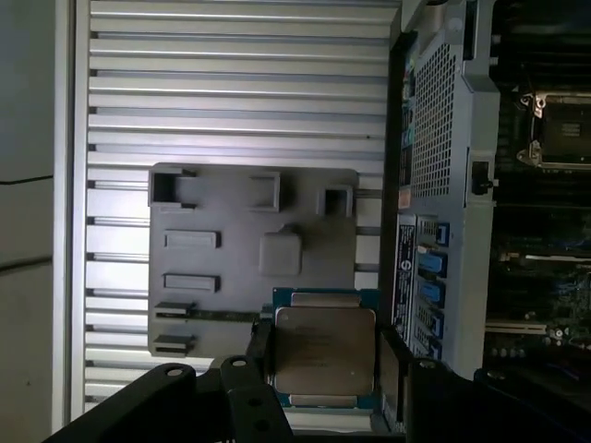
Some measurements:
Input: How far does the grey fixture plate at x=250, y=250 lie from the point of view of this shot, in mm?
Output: 387 millimeters
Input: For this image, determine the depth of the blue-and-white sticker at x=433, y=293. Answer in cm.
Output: 24.8 centimeters
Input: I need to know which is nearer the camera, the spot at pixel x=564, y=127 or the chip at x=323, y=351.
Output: The chip at x=323, y=351
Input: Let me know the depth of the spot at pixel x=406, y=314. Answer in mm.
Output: 370 millimeters
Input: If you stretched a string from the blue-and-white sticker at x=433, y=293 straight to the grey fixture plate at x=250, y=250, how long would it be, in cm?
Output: 19.9 centimeters
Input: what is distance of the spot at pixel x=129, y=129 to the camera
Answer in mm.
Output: 391 millimeters
